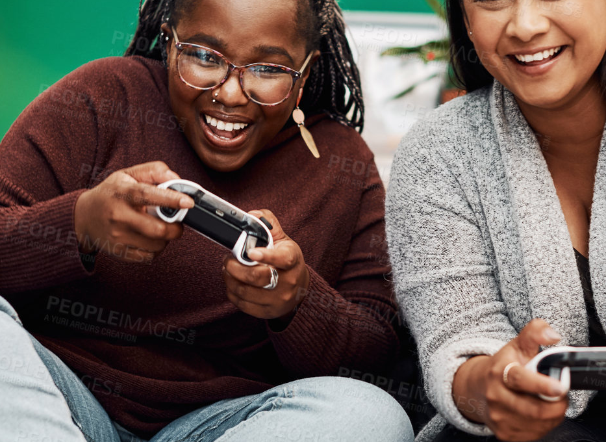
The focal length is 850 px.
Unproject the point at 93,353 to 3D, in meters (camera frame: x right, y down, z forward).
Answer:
(-0.28, 0.18, 1.17)

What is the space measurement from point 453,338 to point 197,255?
0.38 meters

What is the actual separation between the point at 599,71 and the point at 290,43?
43 cm

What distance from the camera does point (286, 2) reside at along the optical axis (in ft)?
3.89

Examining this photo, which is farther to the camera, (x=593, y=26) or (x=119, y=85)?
(x=119, y=85)

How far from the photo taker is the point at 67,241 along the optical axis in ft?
3.53

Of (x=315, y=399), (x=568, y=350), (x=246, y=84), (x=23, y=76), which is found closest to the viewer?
(x=568, y=350)

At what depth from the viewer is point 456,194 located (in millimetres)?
1141

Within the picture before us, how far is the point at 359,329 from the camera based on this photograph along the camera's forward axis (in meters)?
1.16

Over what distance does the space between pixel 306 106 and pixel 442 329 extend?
0.48 metres

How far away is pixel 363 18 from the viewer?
1.90m

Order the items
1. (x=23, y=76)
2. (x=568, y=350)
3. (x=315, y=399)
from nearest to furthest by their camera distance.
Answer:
(x=568, y=350), (x=315, y=399), (x=23, y=76)

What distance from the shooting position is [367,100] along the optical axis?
194 centimetres

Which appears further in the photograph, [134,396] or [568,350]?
[134,396]

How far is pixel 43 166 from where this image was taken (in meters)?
1.21

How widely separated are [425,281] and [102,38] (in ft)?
5.53

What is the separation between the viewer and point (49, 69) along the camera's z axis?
98.0 inches

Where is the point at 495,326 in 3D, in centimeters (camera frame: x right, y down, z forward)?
(25, 13, 107)

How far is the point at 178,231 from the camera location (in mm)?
1024

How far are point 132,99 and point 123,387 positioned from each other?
412 millimetres

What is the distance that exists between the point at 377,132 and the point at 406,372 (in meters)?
0.80

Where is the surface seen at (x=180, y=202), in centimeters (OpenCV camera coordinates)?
(-14, -2, 97)
